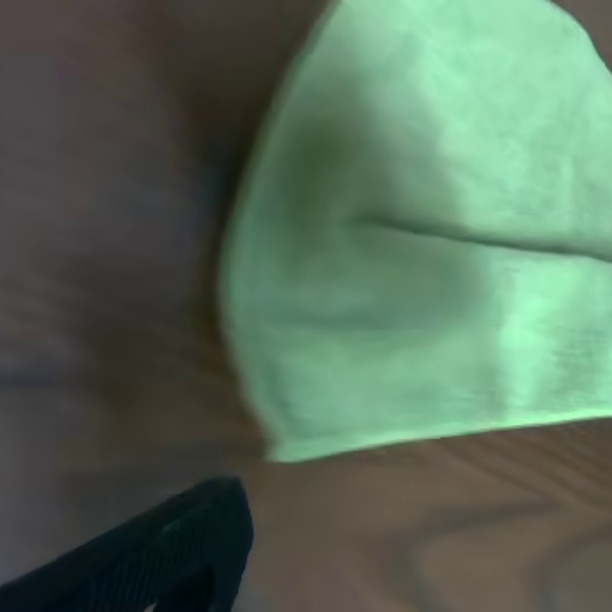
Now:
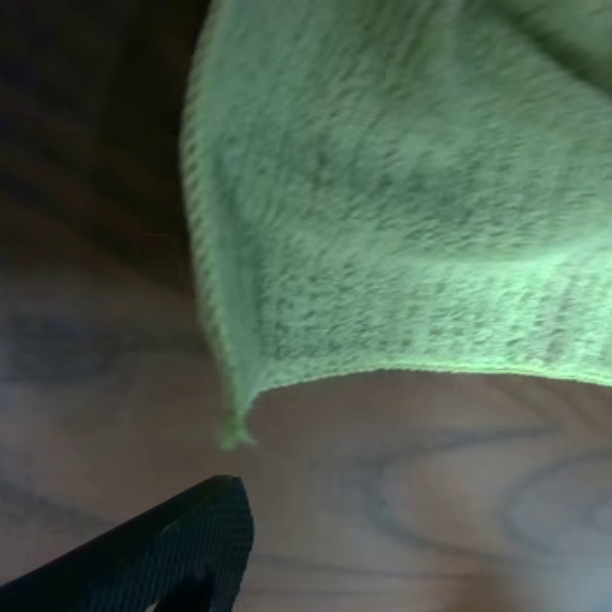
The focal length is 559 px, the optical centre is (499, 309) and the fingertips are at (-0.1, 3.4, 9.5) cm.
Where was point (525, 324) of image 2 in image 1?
[465, 395]
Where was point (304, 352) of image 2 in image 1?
[318, 436]
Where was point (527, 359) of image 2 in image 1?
[479, 419]
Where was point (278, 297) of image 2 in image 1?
[294, 401]
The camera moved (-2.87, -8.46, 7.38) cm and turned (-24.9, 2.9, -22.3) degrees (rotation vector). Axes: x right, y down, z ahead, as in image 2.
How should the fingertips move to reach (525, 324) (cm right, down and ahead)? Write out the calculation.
Match in image 1: (465, 395)
Lens distortion: small
With the camera's turn undone = (465, 395) rotated by (24.9, -2.9, 22.3) degrees = (452, 127)
Disparity in y = 127 - 324 = -197 px
Pixels from centre = 127 - 309 = -182 px
Depth = (focal length · move down - pixels from centre · move ahead) / disparity = (559 · (-8.46) - (-182) · 7.38) / (-197) = (-4729.14 - (-1343.16)) / (-197) = -3385.98 / (-197) = 17.2 cm
Right of the camera = (x - centre x) · depth / focal length = (525 - 499) · 17.2 / 559 = 0.8 cm
Down from the camera = (y - centre y) · depth / focal length = (324 - 309) · 17.2 / 559 = 0.5 cm
Offset = (right, down, depth) - fingertips = (0.8, 0.5, 17.2) - (-0.1, 3.4, 9.5) = (0.9, -2.9, 7.7) cm
Would the fingertips close on that exact spot? no
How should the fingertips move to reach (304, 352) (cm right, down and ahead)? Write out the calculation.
Match in image 1: (318, 436)
Lens distortion: small
With the camera's turn undone = (318, 436) rotated by (24.9, -2.9, 22.3) degrees = (294, 107)
Disparity in y = 107 - 352 = -245 px
Pixels from centre = 107 - 309 = -202 px
Depth = (focal length · move down - pixels from centre · move ahead) / disparity = (559 · (-8.46) - (-202) · 7.38) / (-245) = (-4729.14 - (-1490.76)) / (-245) = -3238.38 / (-245) = 13.2 cm
Right of the camera = (x - centre x) · depth / focal length = (304 - 499) · 13.2 / 559 = -4.6 cm
Down from the camera = (y - centre y) · depth / focal length = (352 - 309) · 13.2 / 559 = 1.0 cm
Offset = (right, down, depth) - fingertips = (-4.6, 1.0, 13.2) - (-0.1, 3.4, 9.5) = (-4.5, -2.4, 3.7) cm
Would the fingertips close on that exact spot? no
